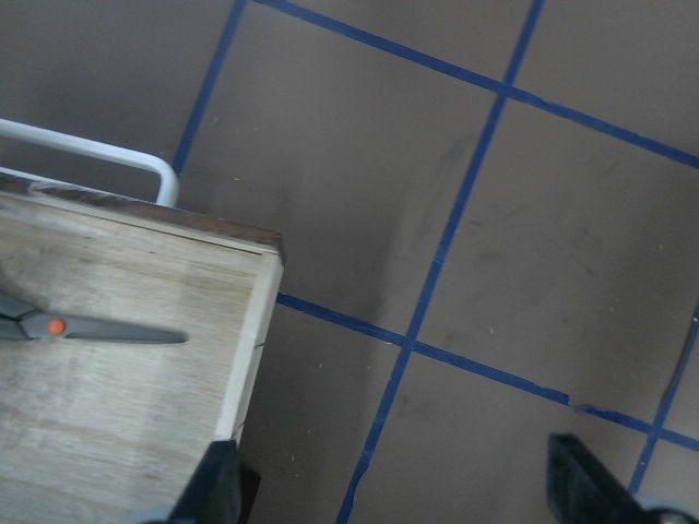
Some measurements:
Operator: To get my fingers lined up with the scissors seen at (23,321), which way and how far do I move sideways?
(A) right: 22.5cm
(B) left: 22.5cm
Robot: (B) left: 22.5cm
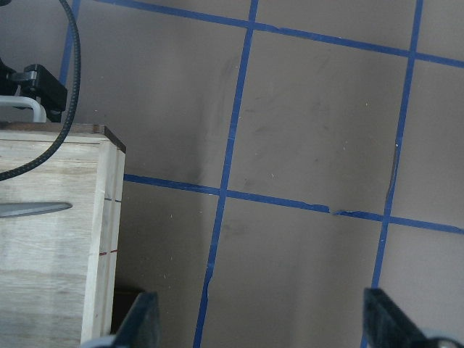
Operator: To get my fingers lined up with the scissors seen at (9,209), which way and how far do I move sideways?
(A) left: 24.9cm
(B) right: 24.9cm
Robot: (A) left: 24.9cm
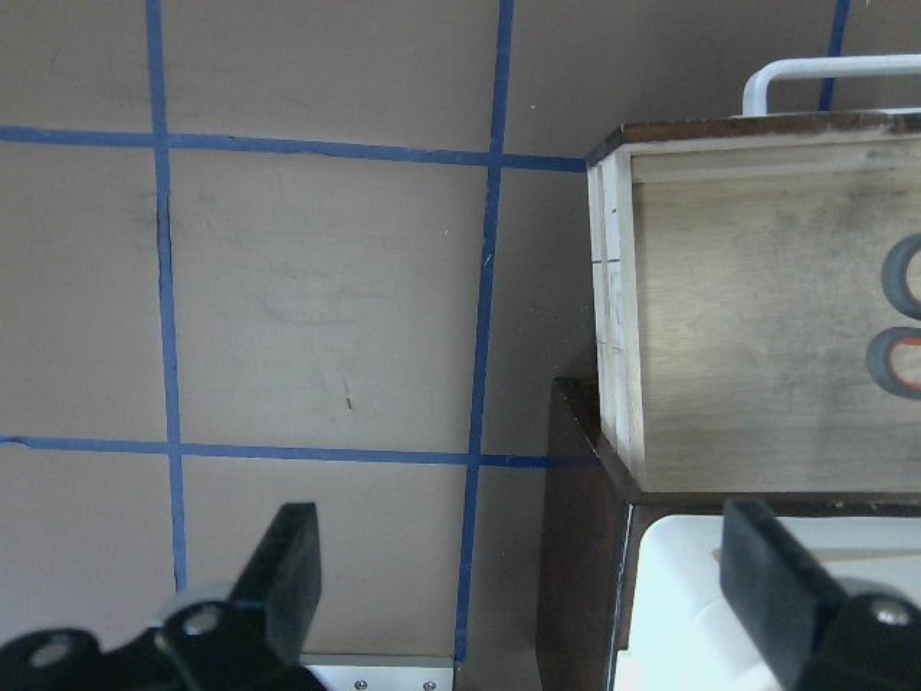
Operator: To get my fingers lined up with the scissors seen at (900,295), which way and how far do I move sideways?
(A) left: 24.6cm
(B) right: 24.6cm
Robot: (B) right: 24.6cm
